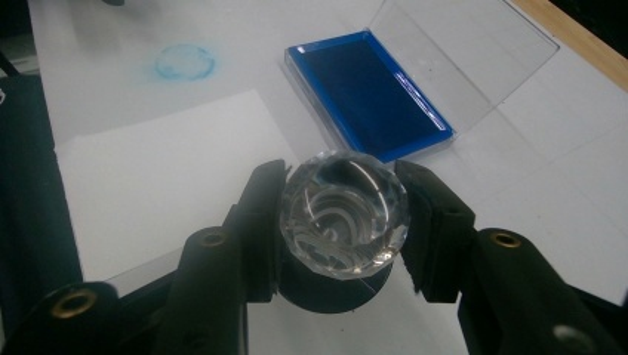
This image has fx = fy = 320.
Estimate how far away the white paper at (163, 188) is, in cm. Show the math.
Physical span ≈ 14.7 cm
Opposite edges: (72, 213), (292, 154)
Apparent span = √((292 - 72)² + (213 - 154)²) = 228 px
Depth = focal length · physical span / apparent span = 320 · 14.7 / 228 = 20.6 cm
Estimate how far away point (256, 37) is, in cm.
30.3
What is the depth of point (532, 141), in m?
0.279
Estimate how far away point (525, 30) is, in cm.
21.0
